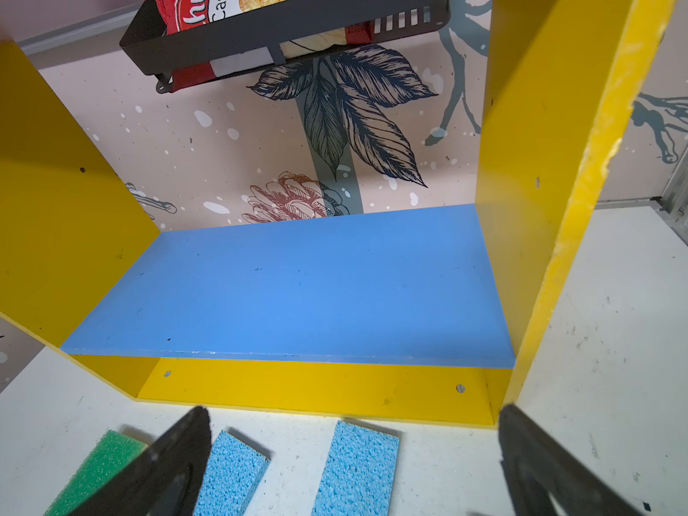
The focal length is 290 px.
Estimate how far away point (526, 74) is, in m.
0.175
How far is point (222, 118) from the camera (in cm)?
57.2
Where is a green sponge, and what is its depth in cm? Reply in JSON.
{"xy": [116, 448], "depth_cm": 36.8}
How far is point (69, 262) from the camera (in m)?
0.354
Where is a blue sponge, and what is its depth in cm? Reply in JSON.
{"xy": [357, 477], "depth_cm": 30.4}
